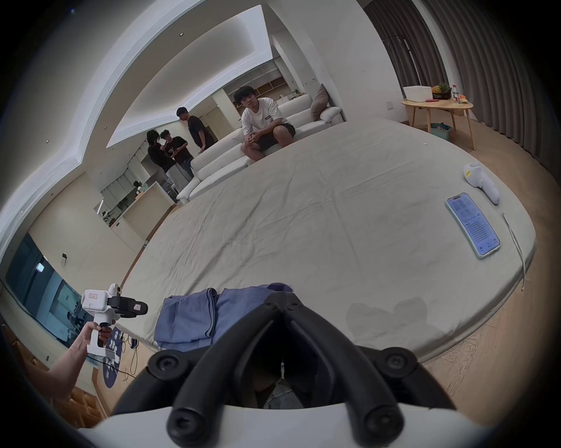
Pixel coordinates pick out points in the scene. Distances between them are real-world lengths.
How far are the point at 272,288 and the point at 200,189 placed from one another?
2418mm

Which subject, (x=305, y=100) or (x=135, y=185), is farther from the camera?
(x=135, y=185)

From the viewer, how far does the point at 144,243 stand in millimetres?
3013

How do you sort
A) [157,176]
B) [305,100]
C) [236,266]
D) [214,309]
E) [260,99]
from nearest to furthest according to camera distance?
[214,309]
[236,266]
[260,99]
[305,100]
[157,176]

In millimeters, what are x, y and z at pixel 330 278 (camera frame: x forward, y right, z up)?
(281, 92, -99)

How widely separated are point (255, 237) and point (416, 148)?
0.60 meters

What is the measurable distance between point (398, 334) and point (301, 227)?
12.23 inches

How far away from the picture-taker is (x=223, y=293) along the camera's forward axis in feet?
1.15

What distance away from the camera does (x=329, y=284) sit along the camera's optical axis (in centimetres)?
27.4

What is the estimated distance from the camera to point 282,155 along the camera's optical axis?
3.070 feet

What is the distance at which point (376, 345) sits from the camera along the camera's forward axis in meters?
0.17

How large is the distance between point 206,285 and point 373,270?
0.41 metres

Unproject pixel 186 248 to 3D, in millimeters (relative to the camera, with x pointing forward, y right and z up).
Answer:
(650, -409, -105)

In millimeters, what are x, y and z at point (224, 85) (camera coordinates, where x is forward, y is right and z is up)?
(4078, -1842, 4625)

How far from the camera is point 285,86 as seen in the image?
4301 mm

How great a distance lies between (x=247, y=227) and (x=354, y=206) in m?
0.33

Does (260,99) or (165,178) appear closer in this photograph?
(260,99)

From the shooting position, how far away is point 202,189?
7.512ft

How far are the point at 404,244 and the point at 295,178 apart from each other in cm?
44.9

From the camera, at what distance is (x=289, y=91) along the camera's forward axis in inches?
173.28

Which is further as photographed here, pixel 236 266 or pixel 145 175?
pixel 145 175

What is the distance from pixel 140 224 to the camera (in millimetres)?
3188

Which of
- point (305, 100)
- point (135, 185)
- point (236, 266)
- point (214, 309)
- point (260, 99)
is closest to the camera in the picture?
point (214, 309)
